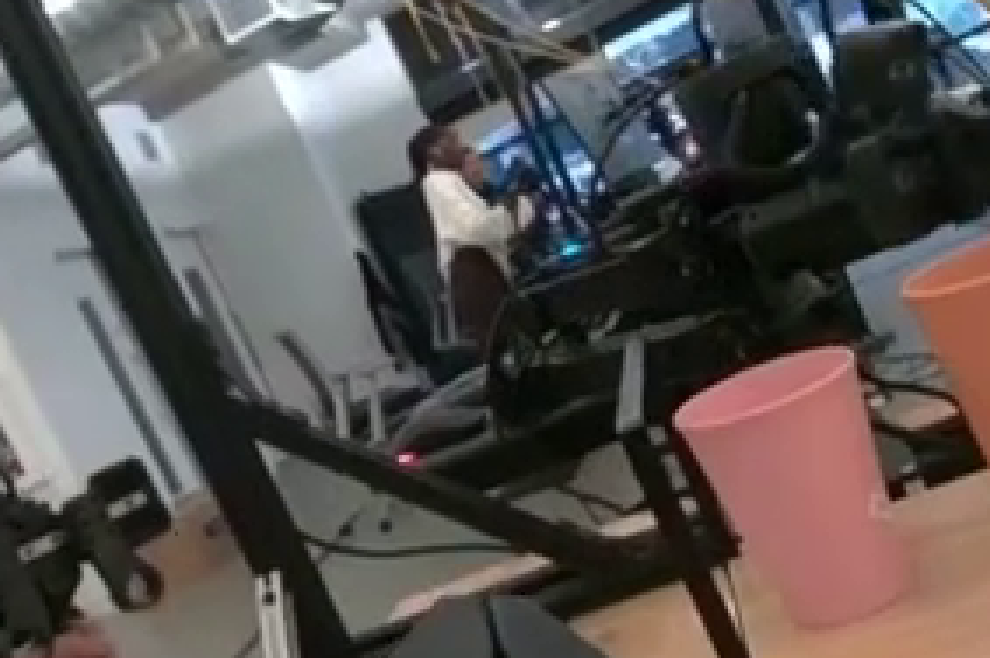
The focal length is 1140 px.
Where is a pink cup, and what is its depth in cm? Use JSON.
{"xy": [774, 432], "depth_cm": 47.3}
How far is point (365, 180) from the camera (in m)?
5.047
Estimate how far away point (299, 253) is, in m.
5.026
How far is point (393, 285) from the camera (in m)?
4.865
